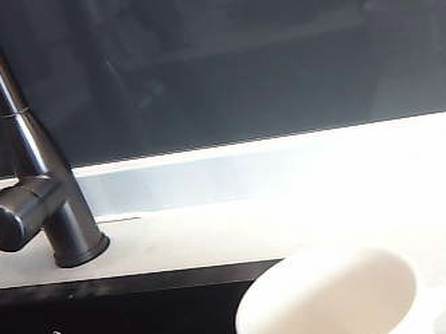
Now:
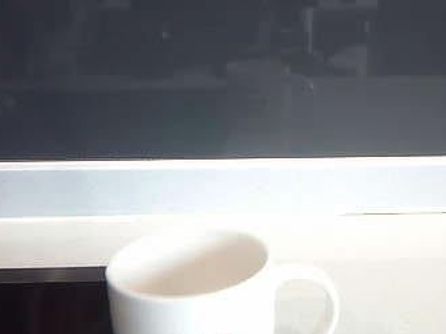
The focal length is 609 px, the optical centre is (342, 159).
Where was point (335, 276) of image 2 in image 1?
out of view
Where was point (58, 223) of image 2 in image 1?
[217, 210]
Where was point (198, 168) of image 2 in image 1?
[343, 137]
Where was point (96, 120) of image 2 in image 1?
[232, 101]
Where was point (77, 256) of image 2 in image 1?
[236, 250]
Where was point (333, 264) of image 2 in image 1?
out of view
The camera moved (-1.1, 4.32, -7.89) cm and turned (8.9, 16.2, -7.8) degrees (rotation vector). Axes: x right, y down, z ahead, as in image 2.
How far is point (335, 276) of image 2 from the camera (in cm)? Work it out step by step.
In image 1: out of view, so can't triangulate
Depth by eye ≈ 48.9 cm
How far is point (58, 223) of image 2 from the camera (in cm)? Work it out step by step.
In image 1: (217, 210)
Lens distortion: small
Without the rotation = (217, 210) rotated by (-8.9, -16.2, 7.8) degrees = (1, 286)
Shift in y = 286 − 223 = 63 px
Pixels from centre = 286 − 159 = 127 px
Depth = (focal length × move down − pixels from centre × move ahead) / shift = (609 × 4.32 − 127 × (-7.89)) / 63 = (2630.88 − (-1002.03)) / 63 = 3632.91 / 63 = 57.7 cm
